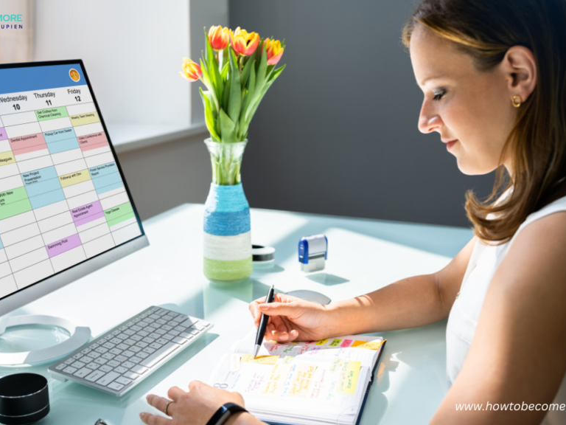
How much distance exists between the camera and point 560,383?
0.62 m

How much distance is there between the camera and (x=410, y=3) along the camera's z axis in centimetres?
260

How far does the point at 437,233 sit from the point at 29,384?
115 cm

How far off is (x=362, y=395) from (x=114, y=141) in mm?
1569

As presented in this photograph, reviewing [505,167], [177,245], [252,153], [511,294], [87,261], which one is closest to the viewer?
[511,294]

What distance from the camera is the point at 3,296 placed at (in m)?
0.85

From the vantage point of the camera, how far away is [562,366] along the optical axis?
2.00 ft

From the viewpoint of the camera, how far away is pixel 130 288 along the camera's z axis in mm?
1197

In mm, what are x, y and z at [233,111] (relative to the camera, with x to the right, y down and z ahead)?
(-102, -207, 1148)

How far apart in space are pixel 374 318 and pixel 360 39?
207cm

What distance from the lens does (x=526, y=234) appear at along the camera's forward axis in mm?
658

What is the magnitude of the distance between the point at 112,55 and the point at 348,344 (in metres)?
1.98

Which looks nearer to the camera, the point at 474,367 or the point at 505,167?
the point at 474,367

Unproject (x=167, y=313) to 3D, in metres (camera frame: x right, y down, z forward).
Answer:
(-0.22, 0.19, 1.05)

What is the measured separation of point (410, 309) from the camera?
105 cm

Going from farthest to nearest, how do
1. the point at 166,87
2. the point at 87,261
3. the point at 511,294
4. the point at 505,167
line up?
the point at 166,87
the point at 87,261
the point at 505,167
the point at 511,294

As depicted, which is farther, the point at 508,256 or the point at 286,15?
the point at 286,15

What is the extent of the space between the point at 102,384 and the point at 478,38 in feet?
2.29

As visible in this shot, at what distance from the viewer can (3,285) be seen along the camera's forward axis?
857 mm

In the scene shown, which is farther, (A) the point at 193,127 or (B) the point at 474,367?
(A) the point at 193,127

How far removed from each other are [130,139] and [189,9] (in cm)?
65

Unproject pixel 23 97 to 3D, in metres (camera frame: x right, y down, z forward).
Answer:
(-0.44, -0.20, 0.94)

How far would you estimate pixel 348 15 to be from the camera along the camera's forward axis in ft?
9.18
